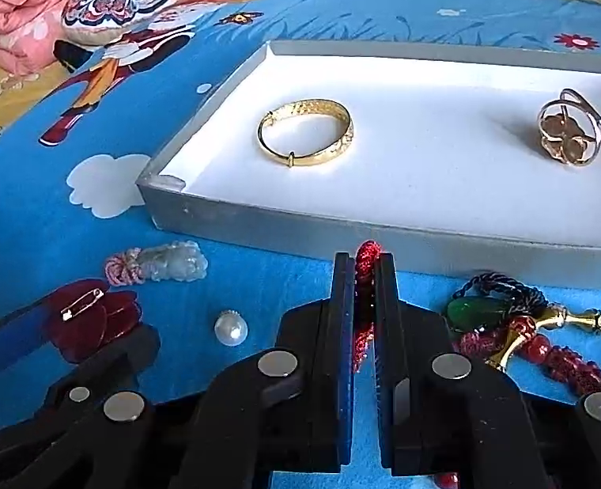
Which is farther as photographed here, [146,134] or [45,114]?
[45,114]

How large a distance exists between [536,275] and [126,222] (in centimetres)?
21.9

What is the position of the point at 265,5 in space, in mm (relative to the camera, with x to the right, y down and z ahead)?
(-42, -248, 471)

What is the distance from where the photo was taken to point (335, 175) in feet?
0.881

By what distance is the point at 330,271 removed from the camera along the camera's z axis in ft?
0.738

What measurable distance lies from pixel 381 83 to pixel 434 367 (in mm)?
273

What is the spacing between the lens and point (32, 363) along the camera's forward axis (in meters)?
0.213

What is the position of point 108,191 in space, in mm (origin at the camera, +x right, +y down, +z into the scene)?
(-124, -30, 297)

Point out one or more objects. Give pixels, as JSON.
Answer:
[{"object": "gold bangle", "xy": [305, 134]}, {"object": "rose-gold ring", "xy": [572, 130]}]

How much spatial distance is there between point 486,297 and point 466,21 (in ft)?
1.014

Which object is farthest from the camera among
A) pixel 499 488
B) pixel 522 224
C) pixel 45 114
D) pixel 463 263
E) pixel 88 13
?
pixel 88 13

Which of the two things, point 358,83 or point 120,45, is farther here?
point 120,45

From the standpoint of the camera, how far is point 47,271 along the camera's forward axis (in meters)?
0.255

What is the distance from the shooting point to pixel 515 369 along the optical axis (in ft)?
0.564

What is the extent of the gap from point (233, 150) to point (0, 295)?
0.563ft

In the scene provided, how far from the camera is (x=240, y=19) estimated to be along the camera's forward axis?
46.2 centimetres

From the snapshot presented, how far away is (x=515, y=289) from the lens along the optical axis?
0.607 ft

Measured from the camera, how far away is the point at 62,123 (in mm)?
376
